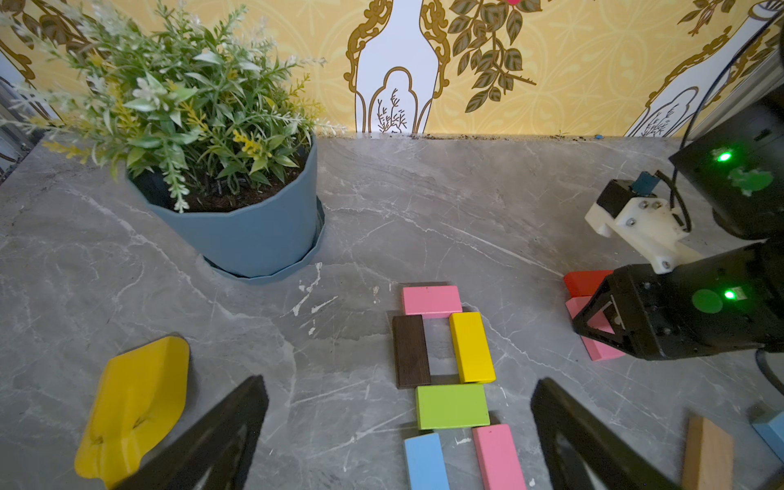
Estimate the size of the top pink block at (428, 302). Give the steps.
True size ≈ 6.0 cm
Edge pixels: (403, 303), (460, 301)
Size in pixels = √((460 − 403)² + (303 − 301)²) = 57 px
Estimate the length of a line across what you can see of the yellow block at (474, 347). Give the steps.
True size ≈ 3.2 cm
Edge pixels: (455, 351), (487, 345)
Size in pixels = √((487 − 455)² + (351 − 345)²) = 33 px
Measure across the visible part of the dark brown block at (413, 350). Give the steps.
True size ≈ 3.0 cm
Edge pixels: (394, 352), (426, 350)
Size in pixels = √((426 − 394)² + (352 − 350)²) = 32 px
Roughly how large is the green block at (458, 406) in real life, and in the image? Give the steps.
True size ≈ 6.0 cm
Edge pixels: (417, 408), (486, 405)
Size in pixels = √((486 − 417)² + (408 − 405)²) = 69 px
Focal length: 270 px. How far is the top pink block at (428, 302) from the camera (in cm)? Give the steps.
Depth = focal length × true size ÷ size in pixels = 270 × 6.0 ÷ 57 = 28.4 cm
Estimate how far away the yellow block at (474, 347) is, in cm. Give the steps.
Depth = focal length × true size ÷ size in pixels = 270 × 3.2 ÷ 33 = 26.2 cm
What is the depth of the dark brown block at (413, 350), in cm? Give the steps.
Depth = focal length × true size ÷ size in pixels = 270 × 3.0 ÷ 32 = 25.3 cm
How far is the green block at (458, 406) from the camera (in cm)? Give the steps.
Depth = focal length × true size ÷ size in pixels = 270 × 6.0 ÷ 69 = 23.5 cm
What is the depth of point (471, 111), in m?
0.479
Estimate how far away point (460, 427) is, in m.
0.227
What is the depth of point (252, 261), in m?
0.244
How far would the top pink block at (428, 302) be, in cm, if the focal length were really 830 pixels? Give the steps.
Depth = focal length × true size ÷ size in pixels = 830 × 6.0 ÷ 57 = 87.4 cm
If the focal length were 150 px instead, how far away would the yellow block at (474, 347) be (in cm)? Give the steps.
Depth = focal length × true size ÷ size in pixels = 150 × 3.2 ÷ 33 = 14.5 cm
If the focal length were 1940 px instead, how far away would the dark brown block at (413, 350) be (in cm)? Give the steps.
Depth = focal length × true size ÷ size in pixels = 1940 × 3.0 ÷ 32 = 181.9 cm
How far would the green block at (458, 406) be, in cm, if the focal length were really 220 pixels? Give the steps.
Depth = focal length × true size ÷ size in pixels = 220 × 6.0 ÷ 69 = 19.1 cm
